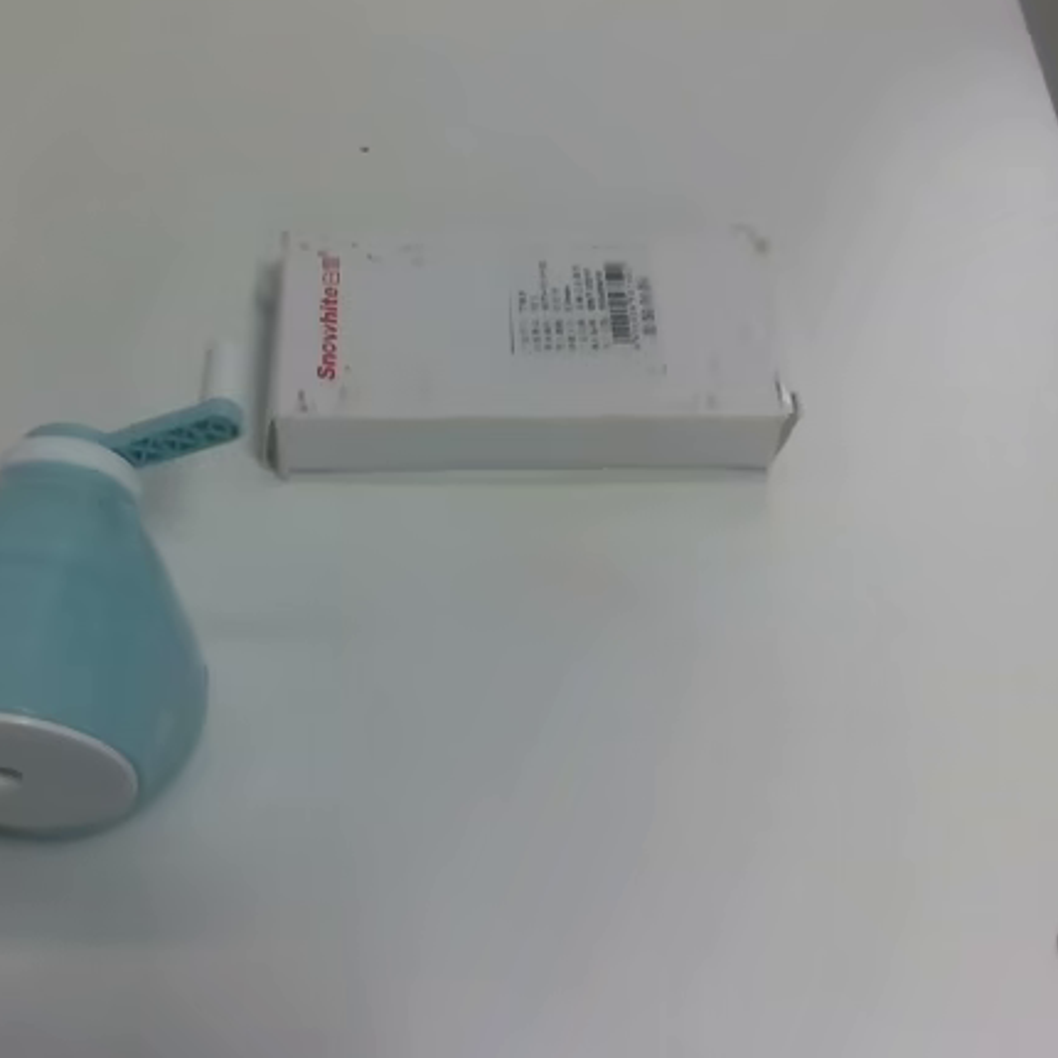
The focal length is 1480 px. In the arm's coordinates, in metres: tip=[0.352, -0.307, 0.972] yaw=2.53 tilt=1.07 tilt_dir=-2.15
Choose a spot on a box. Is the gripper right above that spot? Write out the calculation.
Box: pixel (532, 348)
Going straight down, the gripper lands: below the image
Gap right in the image ≈ 0.012 m
Gap up in the image ≈ 0.258 m
Image right, in the arm's axes = (cos(yaw), sin(yaw)) = (cos(2.53), sin(2.53)) = (-0.819, 0.574)
Image up, in the arm's axes = (-sin(yaw), cos(yaw)) = (-0.574, -0.819)
Move = gap right · image right + gap up · image up = 0.012 · (-0.819, 0.574) + 0.258 · (-0.574, -0.819) = (-0.158, -0.204) m
Goal = tip + move = (0.352, -0.307) + (-0.158, -0.204) = (0.194, -0.511) m
Distance to move = √((-0.158)² + (-0.204)²) = 0.258 m
Lined up (within 0.02 m)? 0.258 ≥ 0.02, so no
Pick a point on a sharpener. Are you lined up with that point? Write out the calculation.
Sharpener: pixel (40, 653)
Going straight down, the gripper lands: below the image
Gap right in the image ≈ -0.099 m
Gap up in the image ≈ 0.119 m
Image right, in the arm's axes = (cos(yaw), sin(yaw)) = (cos(2.53), sin(2.53)) = (-0.819, 0.574)
Image up, in the arm's axes = (-sin(yaw), cos(yaw)) = (-0.574, -0.819)
Move = gap right · image right + gap up · image up = -0.099 · (-0.819, 0.574) + 0.119 · (-0.574, -0.819) = (0.013, -0.154) m
Goal = tip + move = (0.352, -0.307) + (0.013, -0.154) = (0.365, -0.461) m
Distance to move = √(0.013² + (-0.154)²) = 0.155 m
Lined up (within 0.02 m)? 0.155 ≥ 0.02, so no
